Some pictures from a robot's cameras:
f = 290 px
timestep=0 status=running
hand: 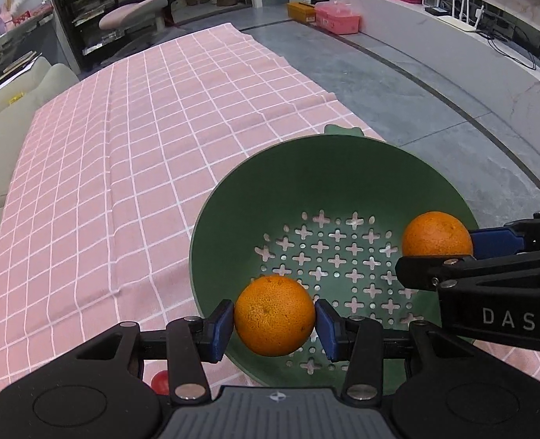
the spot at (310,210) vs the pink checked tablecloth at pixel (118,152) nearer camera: the spot at (310,210)
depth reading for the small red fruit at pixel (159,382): 18.2 cm
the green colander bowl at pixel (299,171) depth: 24.2 cm
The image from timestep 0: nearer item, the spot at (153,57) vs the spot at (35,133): the spot at (35,133)
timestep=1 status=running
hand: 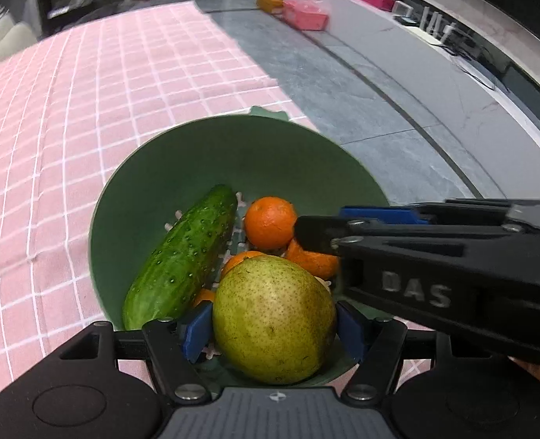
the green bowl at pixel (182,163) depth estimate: 22.3 cm
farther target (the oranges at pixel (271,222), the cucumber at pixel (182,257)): the oranges
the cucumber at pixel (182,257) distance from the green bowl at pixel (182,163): 9.3 cm
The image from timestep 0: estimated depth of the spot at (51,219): 32.5 cm
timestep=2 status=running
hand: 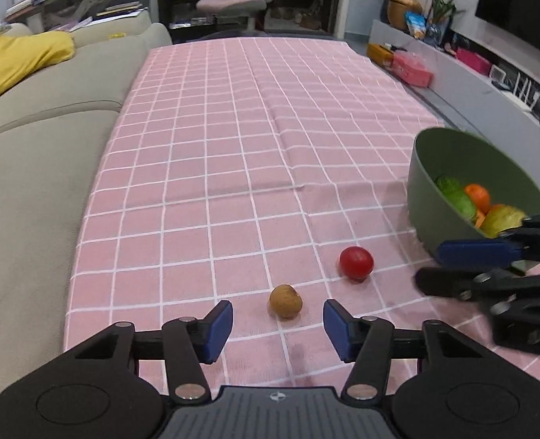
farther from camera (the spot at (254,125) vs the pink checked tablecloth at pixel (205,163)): the spot at (254,125)
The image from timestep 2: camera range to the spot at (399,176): 35.4 cm
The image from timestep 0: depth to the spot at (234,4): 246.6 cm
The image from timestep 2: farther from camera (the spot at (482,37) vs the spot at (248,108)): the spot at (482,37)
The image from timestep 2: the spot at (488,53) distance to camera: 137.6 cm
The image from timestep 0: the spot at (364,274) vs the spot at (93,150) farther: the spot at (93,150)
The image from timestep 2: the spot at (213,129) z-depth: 40.2 cm
